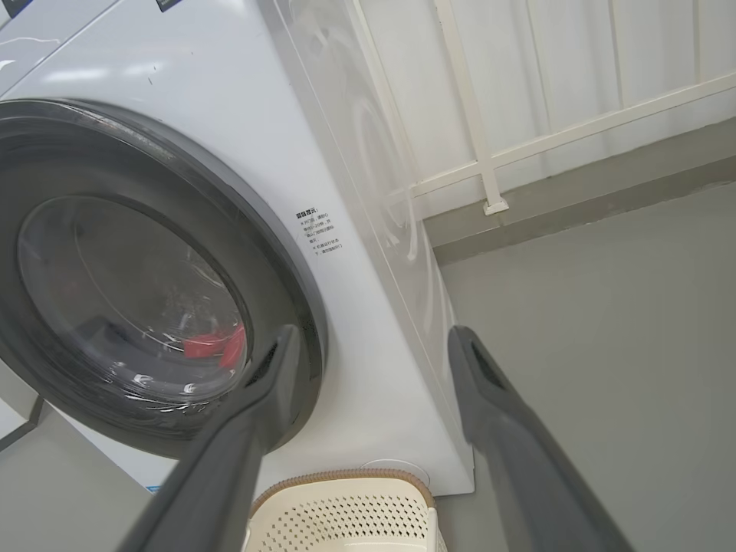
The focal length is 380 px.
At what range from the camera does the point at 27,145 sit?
1.010 ft

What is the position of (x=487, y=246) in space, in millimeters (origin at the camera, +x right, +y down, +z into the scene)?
(332, -82, 1057)

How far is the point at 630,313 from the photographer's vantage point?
2.297 ft

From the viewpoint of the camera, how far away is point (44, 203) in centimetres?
37.1

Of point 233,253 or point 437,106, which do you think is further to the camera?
point 437,106

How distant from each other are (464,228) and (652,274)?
0.468 m

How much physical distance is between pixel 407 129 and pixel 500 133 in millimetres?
257

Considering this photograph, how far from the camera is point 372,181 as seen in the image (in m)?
0.433

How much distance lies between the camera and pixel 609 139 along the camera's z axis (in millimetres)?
1065

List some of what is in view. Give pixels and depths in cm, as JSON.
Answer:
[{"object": "low grey kerb", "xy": [639, 185], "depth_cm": 93.2}]

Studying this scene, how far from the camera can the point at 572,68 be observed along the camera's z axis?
3.142 ft

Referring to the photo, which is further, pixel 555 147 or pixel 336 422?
pixel 555 147

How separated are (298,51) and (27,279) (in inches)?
16.56

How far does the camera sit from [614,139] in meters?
1.064

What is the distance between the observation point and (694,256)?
2.458ft

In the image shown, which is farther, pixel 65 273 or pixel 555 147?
pixel 555 147

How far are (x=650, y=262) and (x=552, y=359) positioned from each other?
331 millimetres

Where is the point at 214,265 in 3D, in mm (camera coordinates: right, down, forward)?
(-148, -10, 355)
